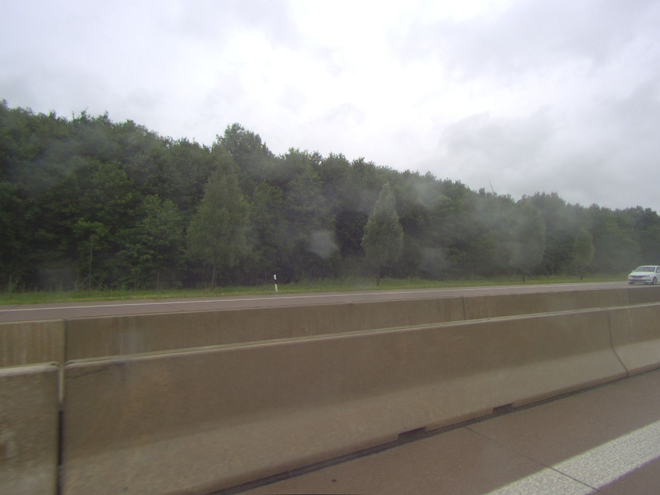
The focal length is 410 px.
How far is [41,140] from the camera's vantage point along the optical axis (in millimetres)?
37060

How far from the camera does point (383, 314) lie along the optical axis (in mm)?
6314

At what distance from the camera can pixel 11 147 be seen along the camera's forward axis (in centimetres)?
3395

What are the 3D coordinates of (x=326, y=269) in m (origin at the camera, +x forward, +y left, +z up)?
(50.07, 0.39, -2.56)

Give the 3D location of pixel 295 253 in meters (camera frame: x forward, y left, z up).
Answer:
(48.41, 4.12, -0.67)

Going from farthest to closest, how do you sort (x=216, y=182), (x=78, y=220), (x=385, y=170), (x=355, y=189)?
(x=385, y=170) → (x=355, y=189) → (x=78, y=220) → (x=216, y=182)

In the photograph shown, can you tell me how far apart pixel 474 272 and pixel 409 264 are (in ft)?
35.6

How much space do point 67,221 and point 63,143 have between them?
9554mm

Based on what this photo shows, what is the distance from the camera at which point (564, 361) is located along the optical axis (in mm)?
4748

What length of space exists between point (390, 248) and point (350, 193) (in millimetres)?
14897

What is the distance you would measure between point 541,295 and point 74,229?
36675mm

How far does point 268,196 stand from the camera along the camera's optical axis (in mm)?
46482

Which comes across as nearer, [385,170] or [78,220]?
[78,220]

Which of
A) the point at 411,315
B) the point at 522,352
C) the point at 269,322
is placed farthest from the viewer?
the point at 411,315

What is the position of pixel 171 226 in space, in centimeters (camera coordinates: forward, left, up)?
(3778, 1489, 189)

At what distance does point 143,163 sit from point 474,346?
4228cm

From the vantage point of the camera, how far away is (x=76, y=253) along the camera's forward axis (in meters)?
37.5

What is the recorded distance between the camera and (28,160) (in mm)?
35059

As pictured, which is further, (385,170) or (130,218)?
(385,170)

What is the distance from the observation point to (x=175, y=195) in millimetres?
43409

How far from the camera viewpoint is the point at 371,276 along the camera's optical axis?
50308mm

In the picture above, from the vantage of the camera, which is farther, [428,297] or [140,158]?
[140,158]

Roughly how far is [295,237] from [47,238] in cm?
2381
